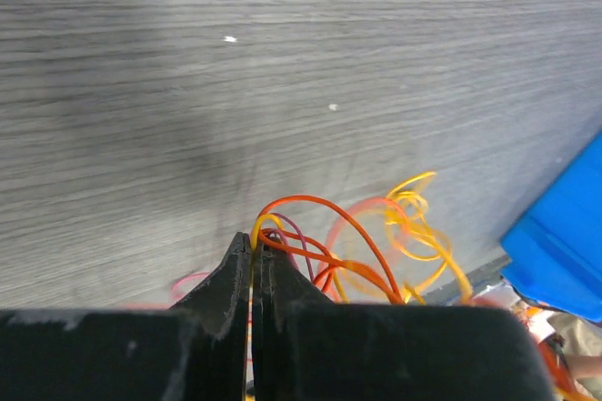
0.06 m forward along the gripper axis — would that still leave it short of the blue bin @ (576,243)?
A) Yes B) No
A)

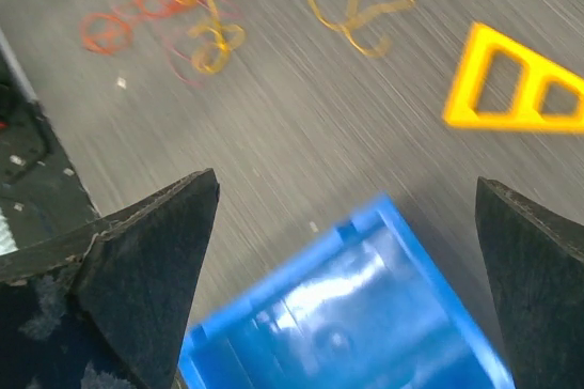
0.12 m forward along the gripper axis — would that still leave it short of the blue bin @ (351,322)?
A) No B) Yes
A)

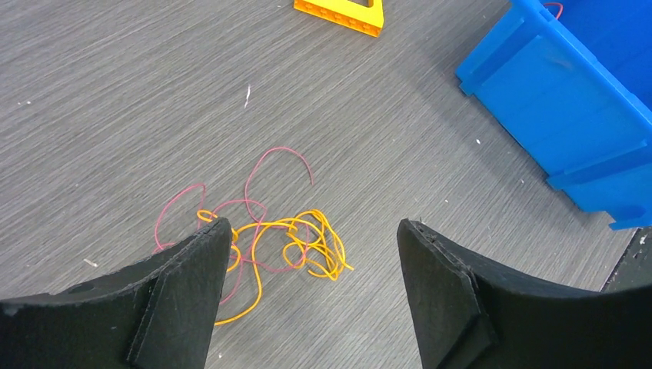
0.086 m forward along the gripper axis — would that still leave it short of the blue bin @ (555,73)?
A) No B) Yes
B)

